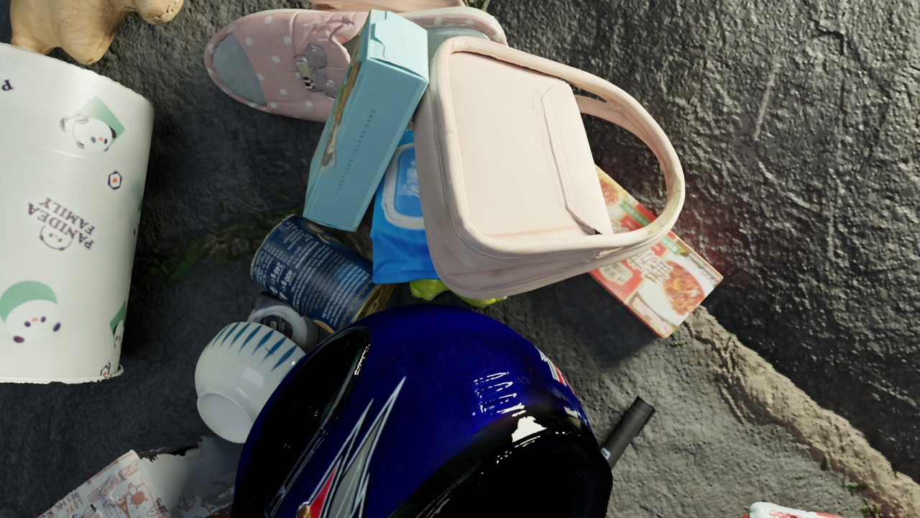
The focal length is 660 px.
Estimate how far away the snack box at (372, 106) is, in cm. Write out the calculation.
Edges: (407, 19), (327, 227)
Physical span ~ 18.4 cm
Span in pixels = sqrt((407 - 327)**2 + (227 - 19)**2) = 223 px
Depth = focal length * physical span / span in pixels = 660 * 18.4 / 223 = 54.5 cm
